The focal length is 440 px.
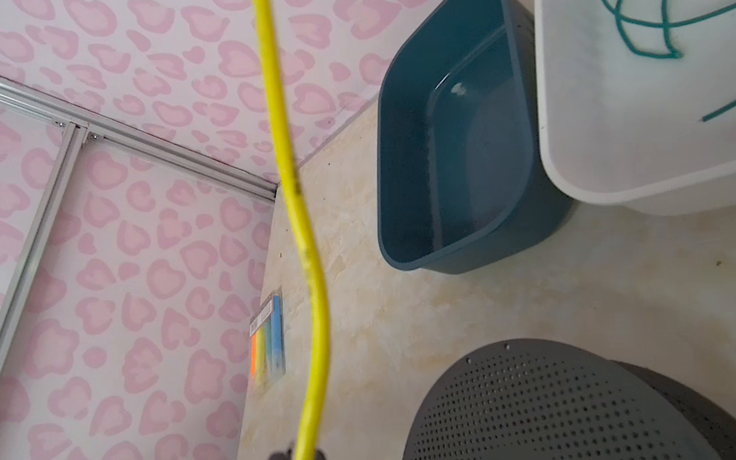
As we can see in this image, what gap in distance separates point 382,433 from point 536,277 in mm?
211

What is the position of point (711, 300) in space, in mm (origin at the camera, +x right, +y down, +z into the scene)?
(181, 35, 275)

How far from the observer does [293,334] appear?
65.9 centimetres

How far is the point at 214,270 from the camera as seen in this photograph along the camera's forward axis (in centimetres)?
85.0

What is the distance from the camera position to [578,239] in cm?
34.5

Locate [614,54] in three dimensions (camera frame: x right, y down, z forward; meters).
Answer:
(0.174, -0.120, 0.355)

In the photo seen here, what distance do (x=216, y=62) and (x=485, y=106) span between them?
16.22 inches

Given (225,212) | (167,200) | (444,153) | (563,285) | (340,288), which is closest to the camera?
(563,285)

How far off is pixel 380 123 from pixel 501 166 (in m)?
0.134

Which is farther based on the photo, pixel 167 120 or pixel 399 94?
pixel 167 120

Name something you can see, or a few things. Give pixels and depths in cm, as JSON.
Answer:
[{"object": "perforated spool", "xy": [556, 443], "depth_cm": 24.7}]

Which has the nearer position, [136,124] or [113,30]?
[113,30]

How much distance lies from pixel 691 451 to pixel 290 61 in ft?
1.926

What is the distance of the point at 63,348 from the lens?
662 mm

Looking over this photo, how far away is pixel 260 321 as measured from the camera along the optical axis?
738 millimetres

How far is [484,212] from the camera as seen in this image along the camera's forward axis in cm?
41.6

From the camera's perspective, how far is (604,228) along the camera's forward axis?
1.089ft

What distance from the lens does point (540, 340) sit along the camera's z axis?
0.881 ft
